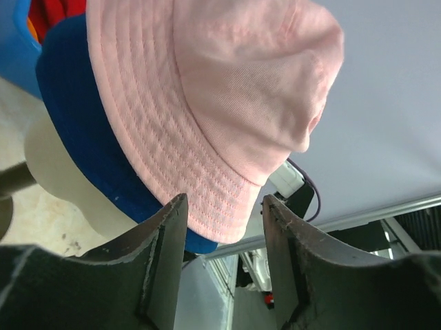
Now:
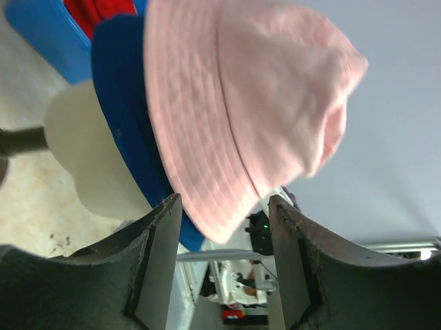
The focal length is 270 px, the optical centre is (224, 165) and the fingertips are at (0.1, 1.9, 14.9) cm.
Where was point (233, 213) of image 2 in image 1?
[241, 213]
